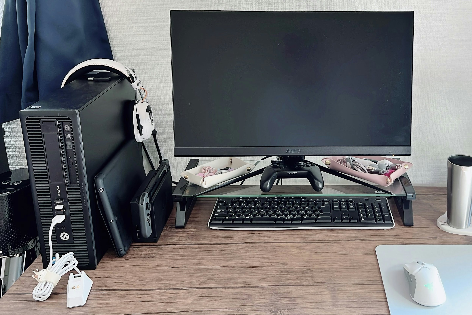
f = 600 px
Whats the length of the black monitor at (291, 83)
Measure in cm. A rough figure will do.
About 57 centimeters.
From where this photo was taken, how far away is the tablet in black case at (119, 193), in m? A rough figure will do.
1.38 meters from the camera.
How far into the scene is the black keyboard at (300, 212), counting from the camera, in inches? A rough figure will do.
It's 58 inches away.
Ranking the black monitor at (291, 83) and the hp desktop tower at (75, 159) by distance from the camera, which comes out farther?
the black monitor
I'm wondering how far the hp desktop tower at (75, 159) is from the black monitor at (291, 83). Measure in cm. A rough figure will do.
That's roughly 51 centimeters.
